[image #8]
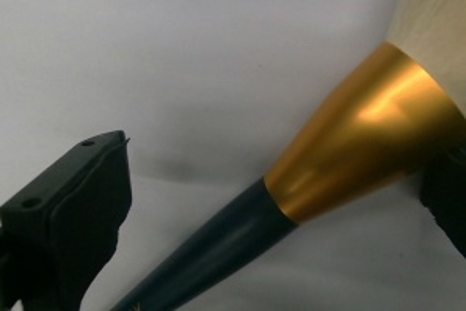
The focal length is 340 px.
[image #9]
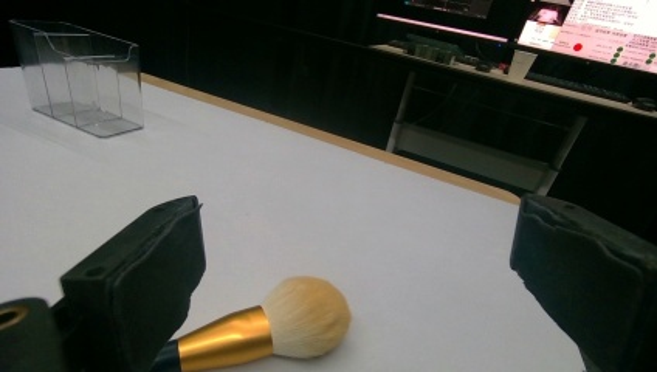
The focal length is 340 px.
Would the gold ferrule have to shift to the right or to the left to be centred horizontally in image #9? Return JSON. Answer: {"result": "right"}
